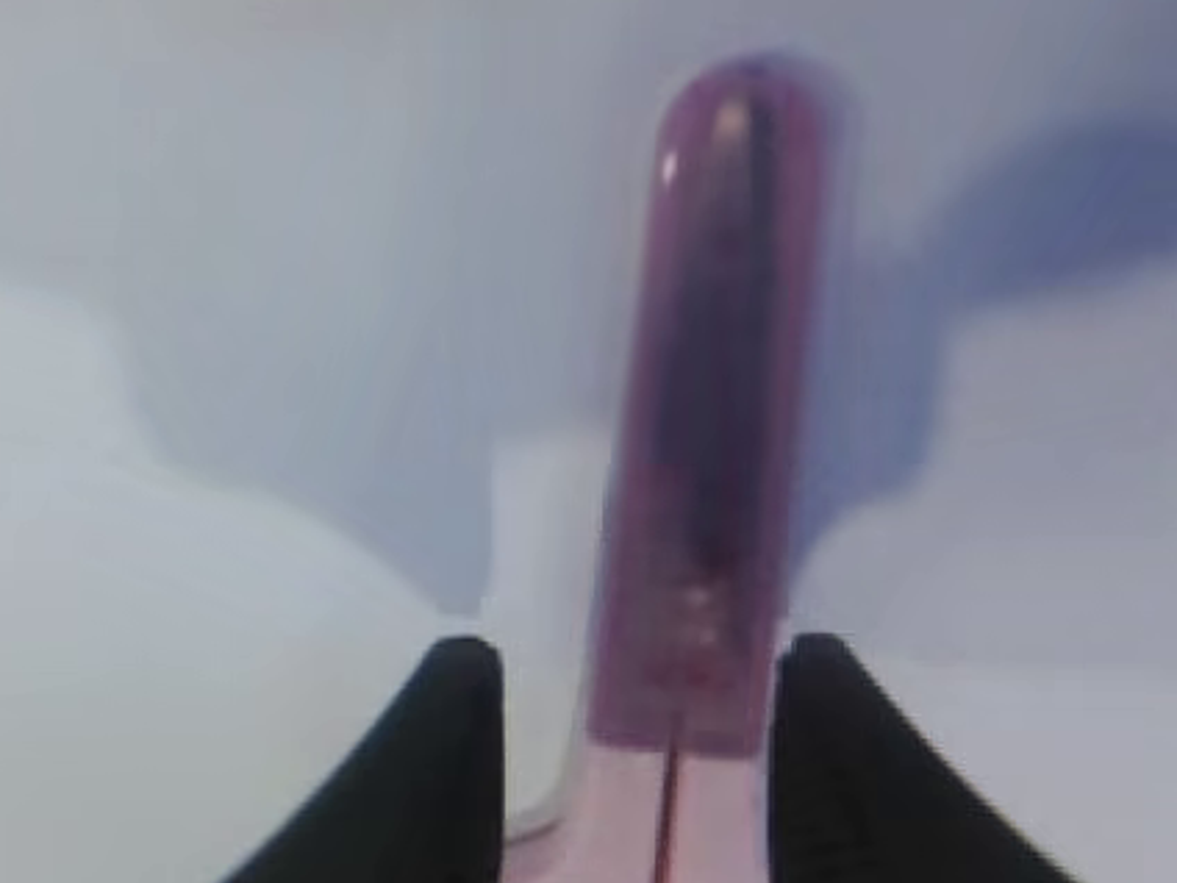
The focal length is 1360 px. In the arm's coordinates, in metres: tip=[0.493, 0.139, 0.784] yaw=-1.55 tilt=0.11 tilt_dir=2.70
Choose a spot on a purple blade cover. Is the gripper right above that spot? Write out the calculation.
Purple blade cover: at (709, 365)
Going straight down, the gripper lands at: (644, 612)
Offset right in the image ≈ 0.006 m
Offset up in the image ≈ 0.027 m
Image right, in the arm's axes = (cos(yaw), sin(yaw)) = (cos(-1.55), sin(-1.55)) = (0.021, -1.000)
Image up, in the arm's axes = (-sin(yaw), cos(yaw)) = (1.000, 0.021)
Move = offset right × image right + offset up × image up = 0.006 × (0.021, -1.000) + 0.027 × (1.000, 0.021) = (0.027, -0.005) m
Goal = tip + move = (0.493, 0.139) + (0.027, -0.005) = (0.520, 0.134) m
Distance to move = √(0.027² + (-0.005)²) = 0.027 m
Lined up (within 0.02 m)? 0.027 ≥ 0.02, so no
